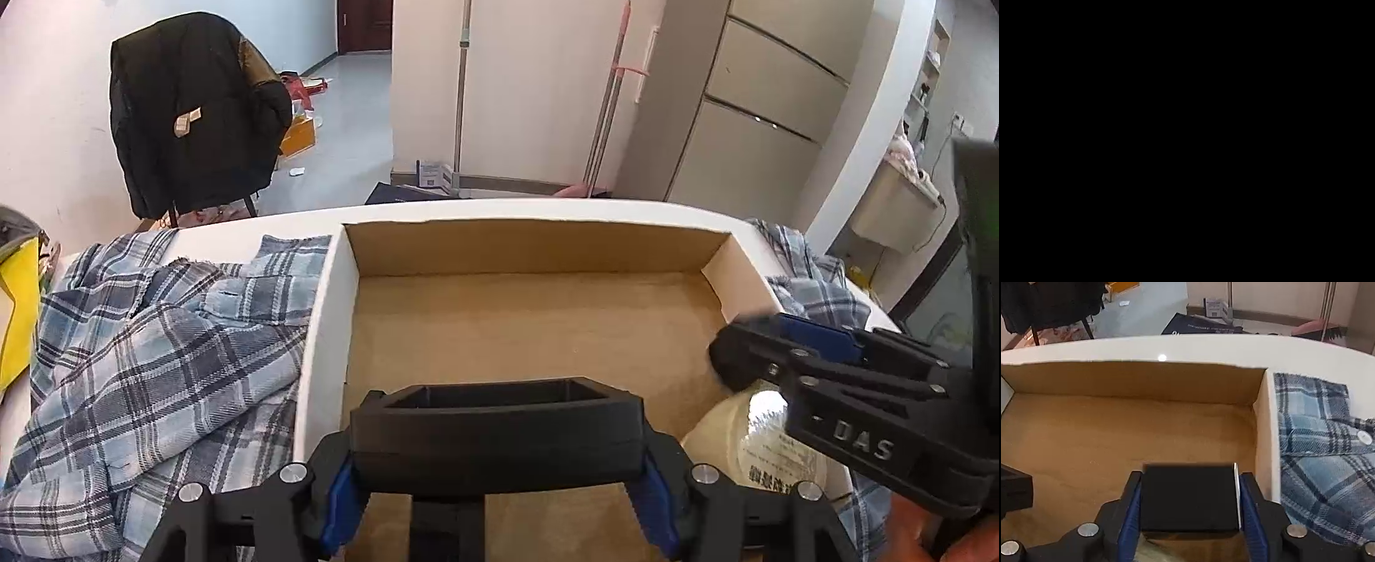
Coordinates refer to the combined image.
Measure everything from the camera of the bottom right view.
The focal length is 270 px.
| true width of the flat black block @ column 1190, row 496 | 39 millimeters |
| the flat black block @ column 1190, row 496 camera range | 104 millimeters |
